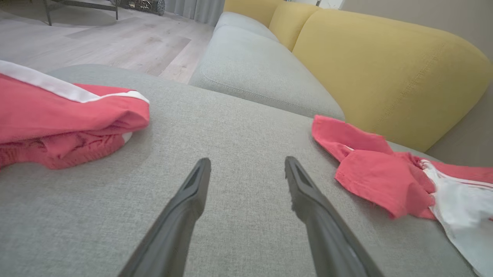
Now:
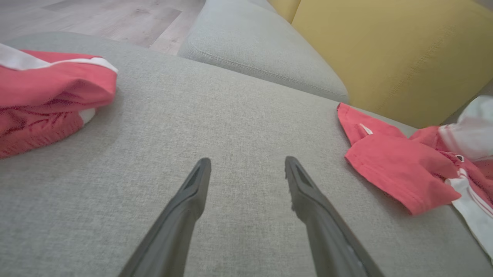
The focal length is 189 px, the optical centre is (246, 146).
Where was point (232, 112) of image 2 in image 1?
[239, 135]
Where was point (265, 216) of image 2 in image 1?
[265, 218]
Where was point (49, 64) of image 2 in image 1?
[99, 97]
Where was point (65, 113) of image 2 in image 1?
[114, 135]
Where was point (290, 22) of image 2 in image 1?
[291, 50]
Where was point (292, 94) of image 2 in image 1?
[290, 118]
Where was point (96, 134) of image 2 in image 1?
[133, 151]
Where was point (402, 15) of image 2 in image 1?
[390, 46]
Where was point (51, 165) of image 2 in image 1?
[101, 174]
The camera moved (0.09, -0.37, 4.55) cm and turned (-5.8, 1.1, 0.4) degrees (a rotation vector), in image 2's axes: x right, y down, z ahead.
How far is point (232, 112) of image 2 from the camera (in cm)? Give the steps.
Same point in image 1: (239, 135)
Lens distortion: small
Corrected for the turn = (239, 135) rotated by (5.8, -1.1, -0.4) degrees = (235, 116)
Shift in y = 116 - 112 = 4 px, too small to triangulate
Depth by eye ~ 24.0 cm
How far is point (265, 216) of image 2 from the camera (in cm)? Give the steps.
Same point in image 1: (265, 218)
Lens distortion: small
Corrected for the turn = (265, 218) rotated by (5.8, -1.1, -0.4) degrees = (261, 197)
Shift in y = 197 - 216 = -19 px
Pixels from centre = 197 - 146 = 51 px
Depth = (focal length * move down - pixels from centre * move ahead) / shift = (189 * (-0.37) - 51 * 4.55) / (-19) = (-69.93 - 232.05) / (-19) = -301.98 / (-19) = 15.9 cm
